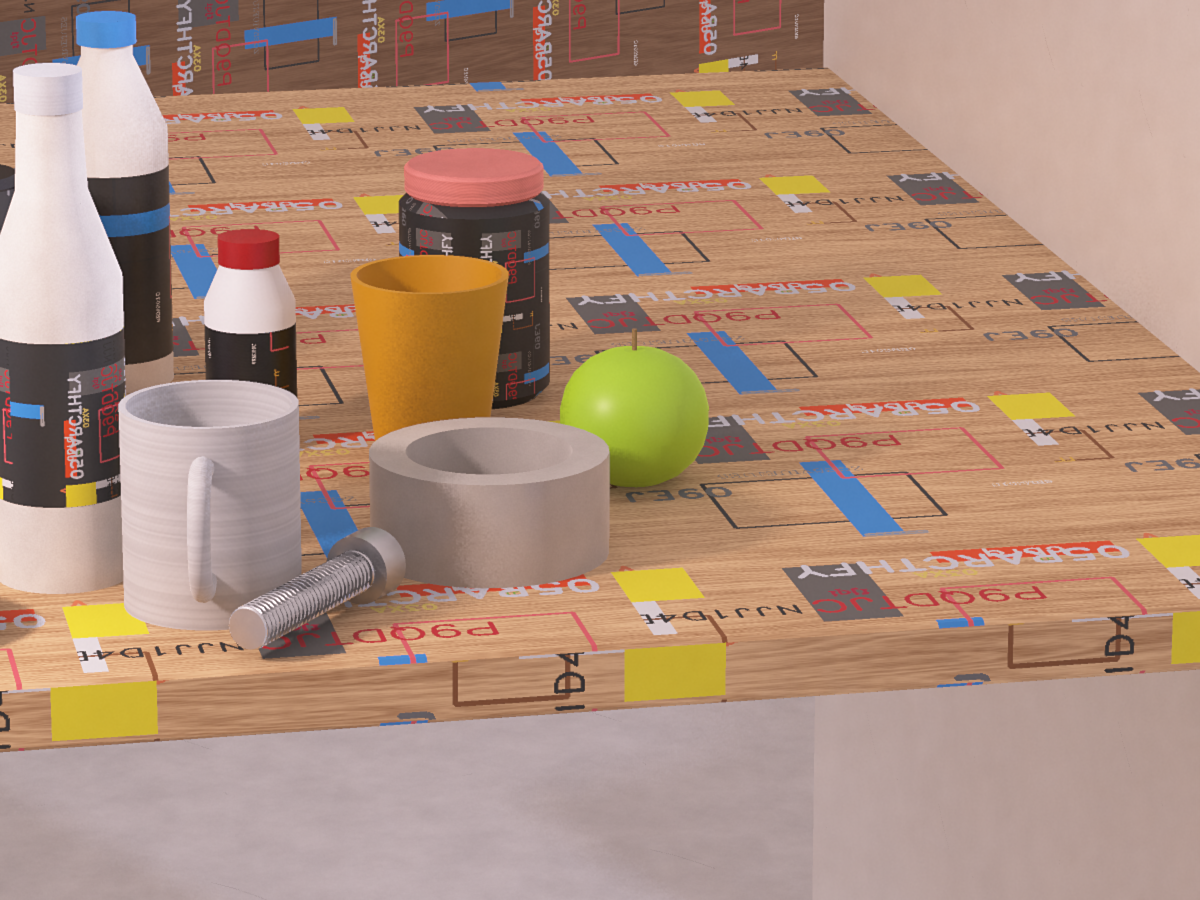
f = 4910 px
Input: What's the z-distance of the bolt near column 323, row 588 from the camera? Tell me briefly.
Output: 2.13 m or so.
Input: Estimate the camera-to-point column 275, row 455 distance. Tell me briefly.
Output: 2.13 m from the camera.
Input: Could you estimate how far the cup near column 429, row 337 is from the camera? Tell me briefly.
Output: Estimated at 2.35 m.
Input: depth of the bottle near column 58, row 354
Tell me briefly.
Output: Maybe 2.15 m.
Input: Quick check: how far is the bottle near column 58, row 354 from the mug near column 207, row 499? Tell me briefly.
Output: The distance is about 0.12 m.
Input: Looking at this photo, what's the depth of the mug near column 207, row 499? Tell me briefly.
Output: It's roughly 2.09 m from the lens.
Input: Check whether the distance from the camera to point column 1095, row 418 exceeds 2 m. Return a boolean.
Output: true
